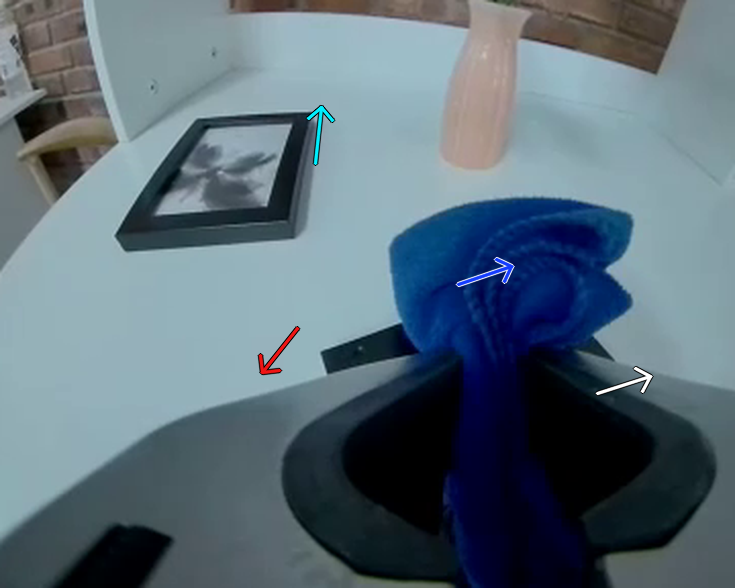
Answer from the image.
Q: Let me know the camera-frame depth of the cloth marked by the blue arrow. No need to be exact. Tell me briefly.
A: 96 millimetres or so.
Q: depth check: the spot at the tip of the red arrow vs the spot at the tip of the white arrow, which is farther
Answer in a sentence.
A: My answer is the spot at the tip of the red arrow.
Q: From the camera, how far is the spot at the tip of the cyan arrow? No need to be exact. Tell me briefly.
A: Maybe 299 millimetres.
